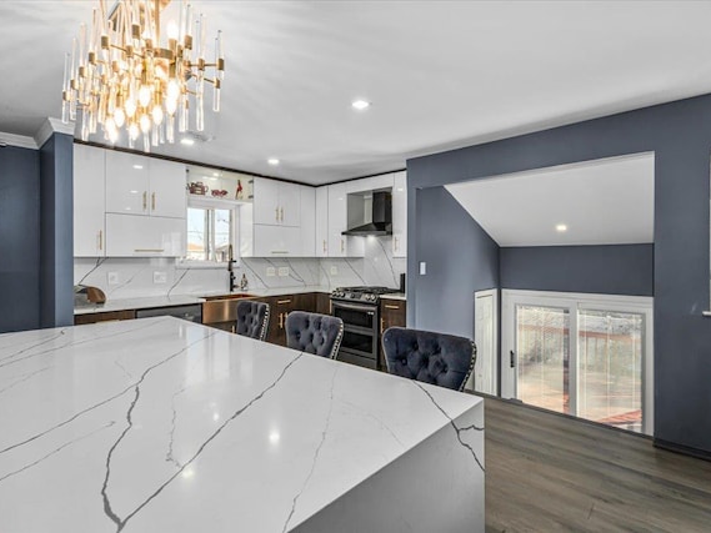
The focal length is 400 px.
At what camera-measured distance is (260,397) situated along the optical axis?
4.19 ft

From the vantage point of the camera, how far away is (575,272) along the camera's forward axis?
473 cm

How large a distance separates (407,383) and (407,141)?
2.66 meters

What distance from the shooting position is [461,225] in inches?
188

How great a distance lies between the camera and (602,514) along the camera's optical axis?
1.97 metres

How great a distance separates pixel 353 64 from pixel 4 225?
3.29 metres

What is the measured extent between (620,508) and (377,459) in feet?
6.25

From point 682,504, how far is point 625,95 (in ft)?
7.86

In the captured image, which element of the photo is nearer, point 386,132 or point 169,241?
point 386,132

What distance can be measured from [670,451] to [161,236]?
4.62 metres

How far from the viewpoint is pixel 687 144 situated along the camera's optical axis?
2576 mm

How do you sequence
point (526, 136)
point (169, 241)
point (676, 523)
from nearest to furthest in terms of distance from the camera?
1. point (676, 523)
2. point (526, 136)
3. point (169, 241)

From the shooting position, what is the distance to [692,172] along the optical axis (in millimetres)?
2560

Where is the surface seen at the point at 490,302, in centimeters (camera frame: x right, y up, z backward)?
(177, -47, -521)

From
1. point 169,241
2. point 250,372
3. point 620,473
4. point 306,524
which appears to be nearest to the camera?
point 306,524

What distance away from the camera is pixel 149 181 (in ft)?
13.3

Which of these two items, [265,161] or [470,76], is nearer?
[470,76]

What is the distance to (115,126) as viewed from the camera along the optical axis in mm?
1779

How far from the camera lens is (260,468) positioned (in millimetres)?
844

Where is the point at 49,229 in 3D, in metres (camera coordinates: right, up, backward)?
(-2.51, 0.31, -3.33)

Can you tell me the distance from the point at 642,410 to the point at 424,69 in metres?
4.24

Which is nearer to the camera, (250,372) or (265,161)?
(250,372)

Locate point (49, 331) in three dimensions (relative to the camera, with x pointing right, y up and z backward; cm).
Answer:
(-184, -39, -243)
